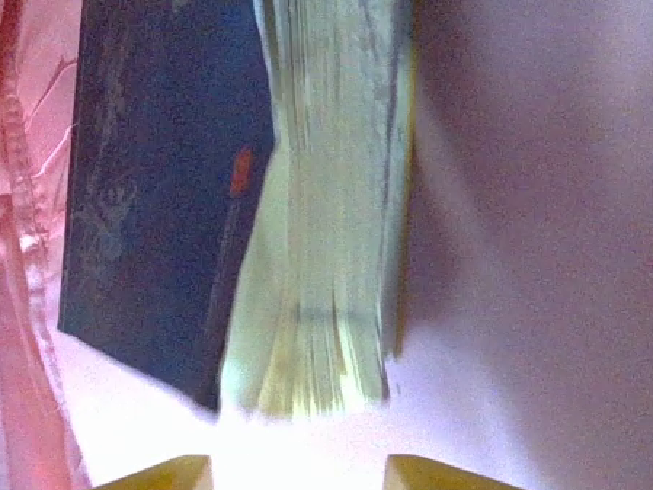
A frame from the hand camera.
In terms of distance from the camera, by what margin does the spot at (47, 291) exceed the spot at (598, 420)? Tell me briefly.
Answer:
The gap is 13.1 centimeters.
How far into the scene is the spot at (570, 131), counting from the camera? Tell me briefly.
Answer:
12.5 centimeters, roughly.
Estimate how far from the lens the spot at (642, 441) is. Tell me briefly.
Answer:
11.4 centimeters, roughly.
